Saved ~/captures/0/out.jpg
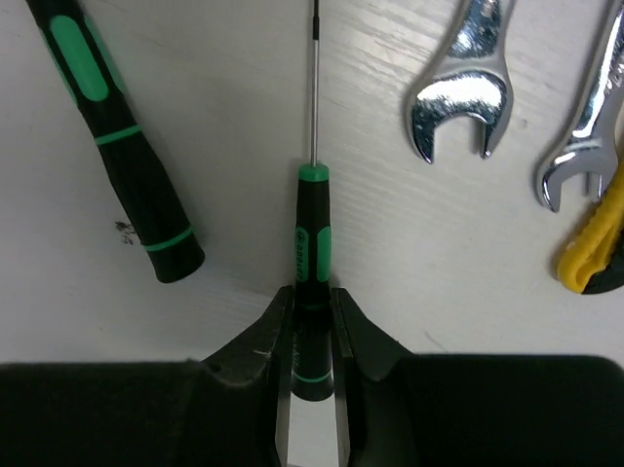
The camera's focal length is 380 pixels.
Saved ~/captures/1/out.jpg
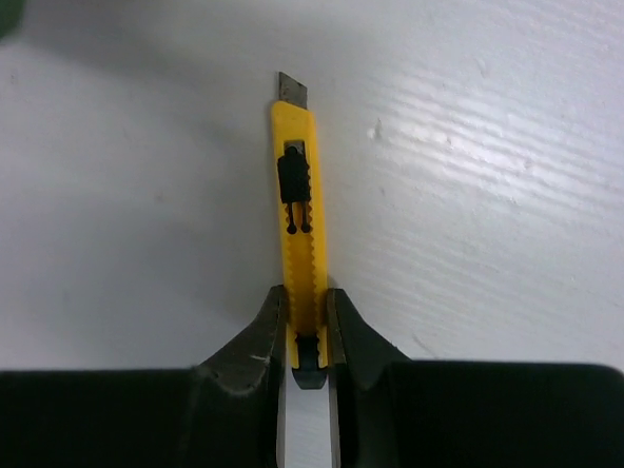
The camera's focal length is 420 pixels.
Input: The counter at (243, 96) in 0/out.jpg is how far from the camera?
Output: 11.5 centimetres, roughly.
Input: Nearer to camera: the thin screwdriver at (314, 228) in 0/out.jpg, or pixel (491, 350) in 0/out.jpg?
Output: Closer: the thin screwdriver at (314, 228) in 0/out.jpg
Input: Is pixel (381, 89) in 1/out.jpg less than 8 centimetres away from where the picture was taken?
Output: Nope.
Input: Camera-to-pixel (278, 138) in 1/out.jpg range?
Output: That's 13.2 centimetres.
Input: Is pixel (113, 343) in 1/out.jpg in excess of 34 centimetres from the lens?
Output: Nope.
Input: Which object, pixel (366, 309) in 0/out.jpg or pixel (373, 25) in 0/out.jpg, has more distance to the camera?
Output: Pixel (366, 309) in 0/out.jpg is more distant.
